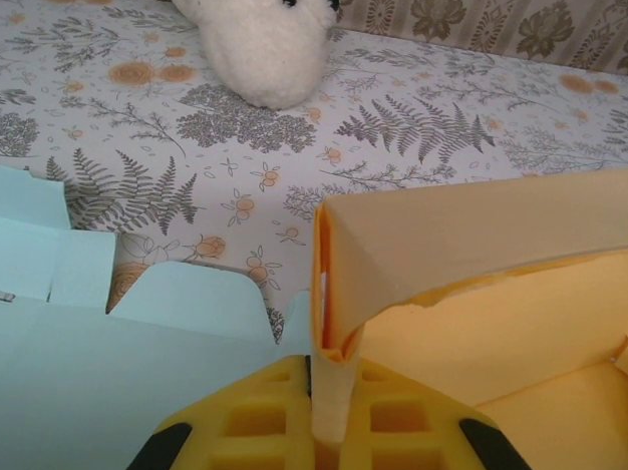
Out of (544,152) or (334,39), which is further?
(334,39)

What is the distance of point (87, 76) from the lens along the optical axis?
1.199ft

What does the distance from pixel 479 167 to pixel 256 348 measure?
0.836ft

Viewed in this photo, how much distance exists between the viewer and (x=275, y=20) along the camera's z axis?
30.3cm

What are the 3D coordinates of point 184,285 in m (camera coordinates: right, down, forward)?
(-0.076, 0.030, 0.230)

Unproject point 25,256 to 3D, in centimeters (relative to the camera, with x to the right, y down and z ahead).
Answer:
(-17.5, 1.3, 23.7)

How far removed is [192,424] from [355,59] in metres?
0.44

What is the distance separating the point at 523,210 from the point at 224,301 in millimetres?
187

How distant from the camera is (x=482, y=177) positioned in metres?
0.34

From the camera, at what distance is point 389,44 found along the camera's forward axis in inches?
18.44

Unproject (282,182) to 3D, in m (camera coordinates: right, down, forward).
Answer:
(-0.025, -0.042, 0.313)

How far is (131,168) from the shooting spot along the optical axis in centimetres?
30.4

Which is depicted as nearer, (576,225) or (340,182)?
(576,225)

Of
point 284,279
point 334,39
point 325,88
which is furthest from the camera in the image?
point 334,39

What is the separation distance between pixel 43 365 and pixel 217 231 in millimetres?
126

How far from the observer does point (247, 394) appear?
7.3 centimetres

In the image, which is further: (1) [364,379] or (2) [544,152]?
(2) [544,152]

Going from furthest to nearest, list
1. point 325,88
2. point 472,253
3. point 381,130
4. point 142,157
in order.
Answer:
point 325,88 → point 381,130 → point 142,157 → point 472,253

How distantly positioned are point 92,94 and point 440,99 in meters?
0.34

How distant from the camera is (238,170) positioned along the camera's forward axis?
31.5cm

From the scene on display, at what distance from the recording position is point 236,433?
0.07 metres

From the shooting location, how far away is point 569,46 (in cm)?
50.6
